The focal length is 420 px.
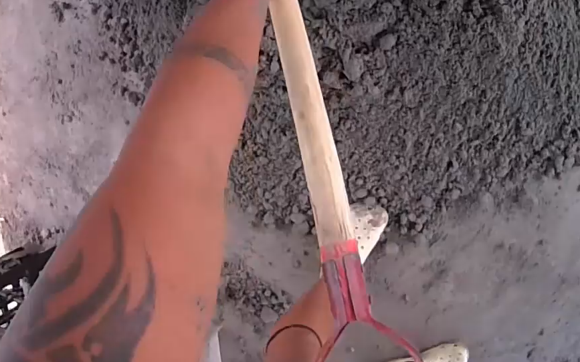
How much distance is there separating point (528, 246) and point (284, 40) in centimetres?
93.3

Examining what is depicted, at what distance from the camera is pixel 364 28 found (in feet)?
2.246

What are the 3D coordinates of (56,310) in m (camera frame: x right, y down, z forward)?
(-0.101, 0.058, 0.155)

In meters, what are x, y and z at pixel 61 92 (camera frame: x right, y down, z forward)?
(-0.804, -0.313, 1.279)

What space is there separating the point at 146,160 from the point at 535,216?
41.49 inches

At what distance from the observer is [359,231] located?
3.384 ft

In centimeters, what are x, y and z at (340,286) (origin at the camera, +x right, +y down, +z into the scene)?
(4.5, 9.3, 35.7)

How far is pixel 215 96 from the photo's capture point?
264 millimetres

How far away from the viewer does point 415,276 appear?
1092mm

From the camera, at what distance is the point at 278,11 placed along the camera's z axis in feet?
1.433

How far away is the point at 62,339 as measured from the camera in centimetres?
14.3

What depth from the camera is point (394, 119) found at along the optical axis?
0.836 m

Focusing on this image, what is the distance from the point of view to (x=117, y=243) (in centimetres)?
18.3

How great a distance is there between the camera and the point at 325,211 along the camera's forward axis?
37.6 cm
